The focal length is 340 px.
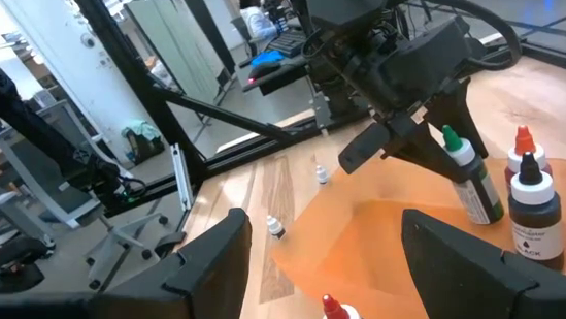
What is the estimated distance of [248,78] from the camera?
1.23 m

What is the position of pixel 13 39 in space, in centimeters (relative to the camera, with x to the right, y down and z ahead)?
(-306.6, -136.3, 390.1)

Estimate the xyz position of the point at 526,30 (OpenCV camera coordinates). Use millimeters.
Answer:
(2137, -1132, 2847)

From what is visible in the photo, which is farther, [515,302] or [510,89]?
[510,89]

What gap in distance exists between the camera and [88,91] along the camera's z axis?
12.449ft

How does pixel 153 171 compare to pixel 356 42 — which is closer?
pixel 356 42

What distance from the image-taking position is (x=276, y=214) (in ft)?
1.77

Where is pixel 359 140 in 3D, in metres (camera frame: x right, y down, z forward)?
(0.065, -0.016, 0.281)

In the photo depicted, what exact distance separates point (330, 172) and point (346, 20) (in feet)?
1.16

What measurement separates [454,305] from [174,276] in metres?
0.06

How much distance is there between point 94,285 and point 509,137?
8.345 ft

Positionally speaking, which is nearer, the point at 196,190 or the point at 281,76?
the point at 196,190

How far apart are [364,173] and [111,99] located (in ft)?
13.64

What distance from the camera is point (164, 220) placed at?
8.706 ft

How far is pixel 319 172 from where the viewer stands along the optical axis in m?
0.52

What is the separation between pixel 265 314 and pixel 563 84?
55.5cm

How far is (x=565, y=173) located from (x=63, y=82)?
435.6 cm

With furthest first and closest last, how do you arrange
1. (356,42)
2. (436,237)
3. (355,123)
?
(355,123)
(356,42)
(436,237)

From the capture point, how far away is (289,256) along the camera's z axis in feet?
1.22

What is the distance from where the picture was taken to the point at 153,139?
403.8 cm

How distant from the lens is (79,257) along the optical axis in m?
2.67

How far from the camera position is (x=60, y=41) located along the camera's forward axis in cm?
364.1

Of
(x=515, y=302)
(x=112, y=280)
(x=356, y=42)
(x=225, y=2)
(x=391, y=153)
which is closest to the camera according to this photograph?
(x=515, y=302)
